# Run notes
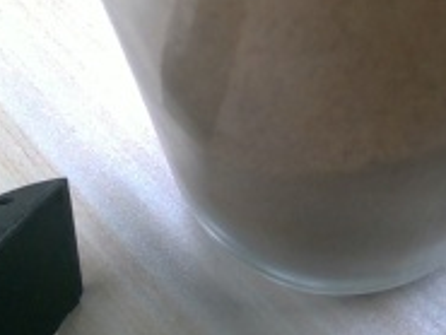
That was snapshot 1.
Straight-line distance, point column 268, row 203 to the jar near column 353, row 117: 2.0 cm.
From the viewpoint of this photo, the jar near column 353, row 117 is 6.2 cm away.
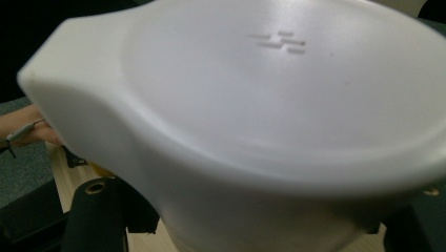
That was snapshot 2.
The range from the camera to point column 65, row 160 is 35.3 cm.
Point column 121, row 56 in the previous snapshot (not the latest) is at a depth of 16.2 cm.
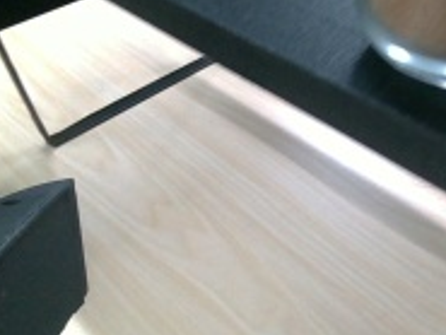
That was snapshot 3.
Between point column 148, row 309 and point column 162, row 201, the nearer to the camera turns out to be point column 148, row 309.
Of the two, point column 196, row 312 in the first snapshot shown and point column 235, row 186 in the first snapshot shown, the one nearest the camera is point column 235, row 186 in the first snapshot shown.
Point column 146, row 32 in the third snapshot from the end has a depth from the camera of 6.8 cm.
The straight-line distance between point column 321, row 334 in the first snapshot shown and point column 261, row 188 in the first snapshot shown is 5.7 cm.
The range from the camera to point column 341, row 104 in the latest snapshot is 13.0 cm.
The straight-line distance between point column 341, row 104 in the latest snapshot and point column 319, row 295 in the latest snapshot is 21.3 cm.
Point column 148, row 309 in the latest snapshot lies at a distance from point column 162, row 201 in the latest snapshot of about 8.9 cm.
